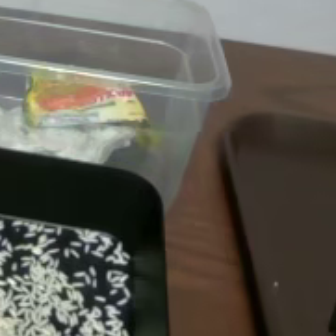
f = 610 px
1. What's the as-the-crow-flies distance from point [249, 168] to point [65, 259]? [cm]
16.9 cm.
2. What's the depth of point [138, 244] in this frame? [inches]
13.6 in.
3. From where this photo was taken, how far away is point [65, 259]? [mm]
331 mm.
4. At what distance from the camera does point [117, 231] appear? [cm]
35.2 cm.
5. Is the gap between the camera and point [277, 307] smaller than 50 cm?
Yes.
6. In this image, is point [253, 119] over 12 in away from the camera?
Yes.
